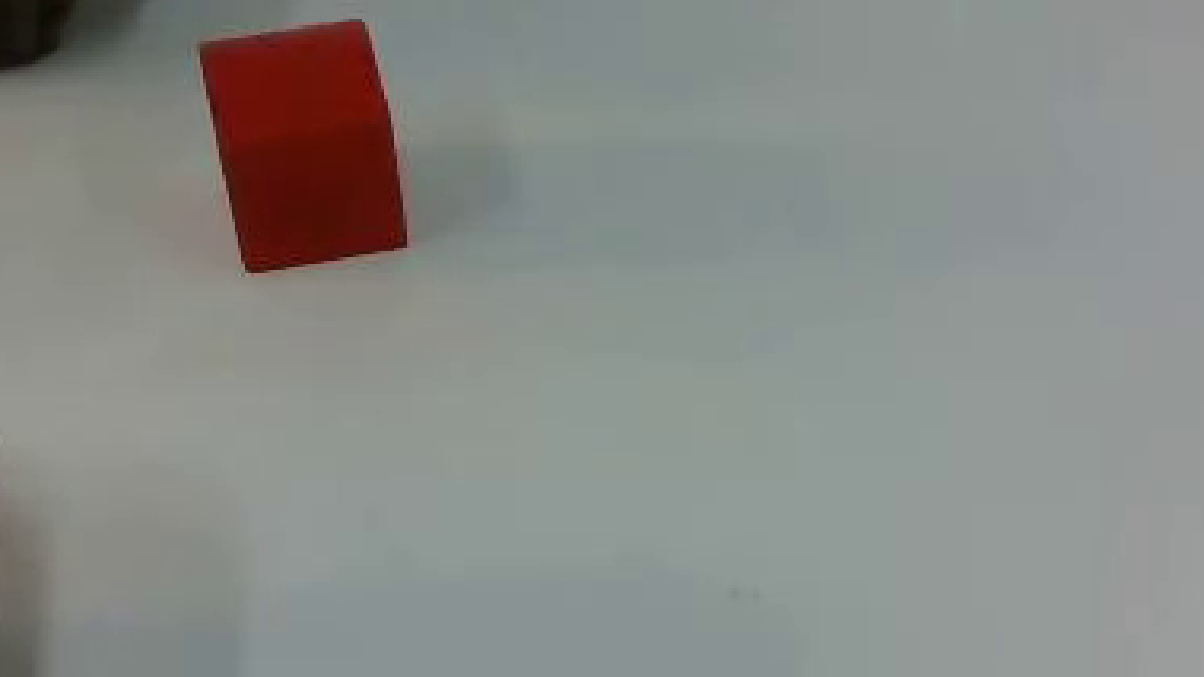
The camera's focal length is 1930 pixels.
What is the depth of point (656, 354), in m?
0.540
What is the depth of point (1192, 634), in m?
0.469
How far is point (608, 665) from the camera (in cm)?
47.1
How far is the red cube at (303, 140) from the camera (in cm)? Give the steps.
Actual span ≈ 6.4 cm
Opposite edges: (285, 32), (324, 258)
Span in pixels = sqrt((324 - 285)^2 + (258 - 32)^2) = 229 px
Depth = focal length * actual span / span in pixels = 1930 * 6.4 / 229 = 53.9 cm
